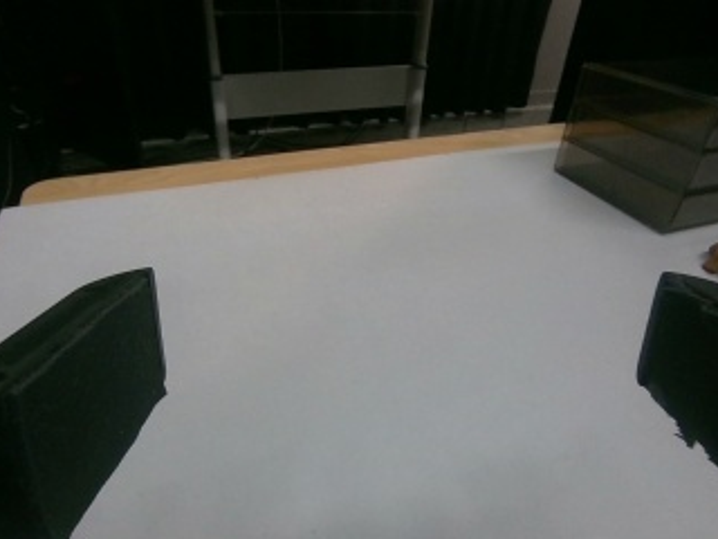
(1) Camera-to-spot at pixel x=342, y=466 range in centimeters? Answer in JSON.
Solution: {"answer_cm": 20.9}
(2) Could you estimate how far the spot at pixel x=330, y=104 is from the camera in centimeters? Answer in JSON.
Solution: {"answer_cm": 178.9}
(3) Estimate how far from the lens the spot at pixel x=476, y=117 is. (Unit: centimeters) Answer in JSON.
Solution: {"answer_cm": 257.5}
